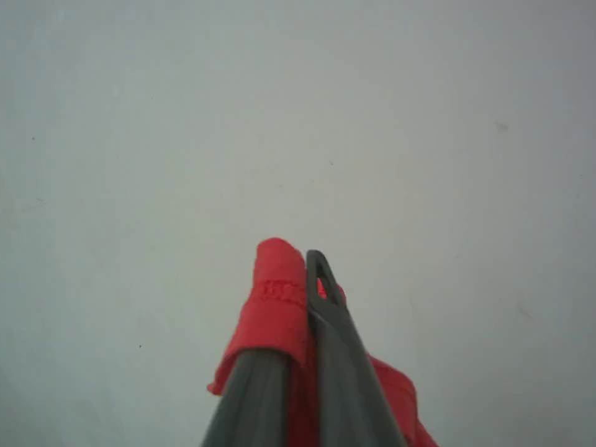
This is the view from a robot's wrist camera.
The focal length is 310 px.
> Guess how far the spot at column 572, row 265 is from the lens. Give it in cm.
31 cm.
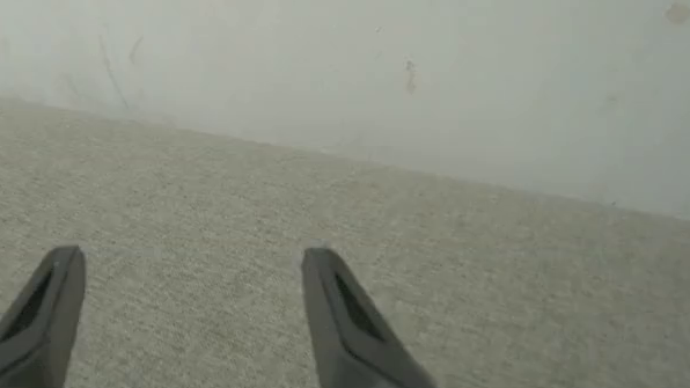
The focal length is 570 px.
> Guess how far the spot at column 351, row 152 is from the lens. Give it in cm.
42 cm.
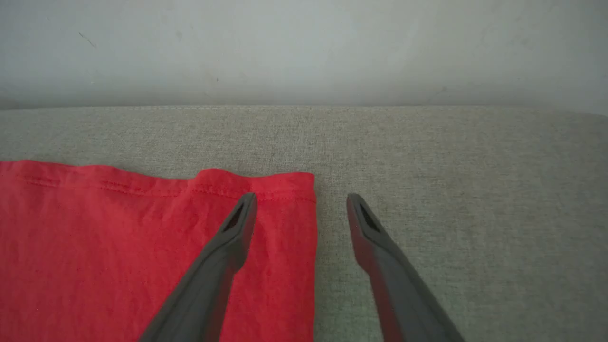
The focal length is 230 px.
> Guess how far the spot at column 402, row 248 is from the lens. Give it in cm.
14 cm.
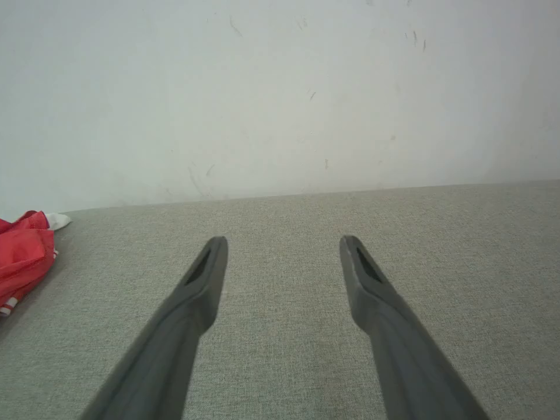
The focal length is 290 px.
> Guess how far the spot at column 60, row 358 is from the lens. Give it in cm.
23 cm.
